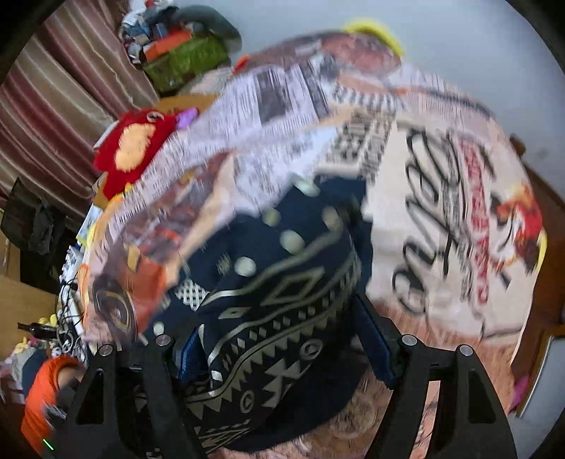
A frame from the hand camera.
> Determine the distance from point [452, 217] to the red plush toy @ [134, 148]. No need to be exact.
As the crow flies, point [452, 217] to the red plush toy @ [134, 148] is 68 centimetres.
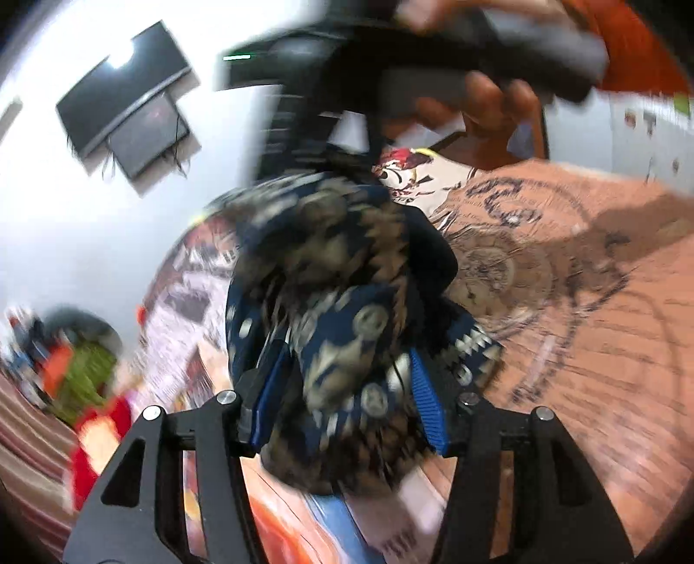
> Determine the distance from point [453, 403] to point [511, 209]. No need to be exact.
As the crow flies, point [453, 403] to point [511, 209] is 27 centimetres.
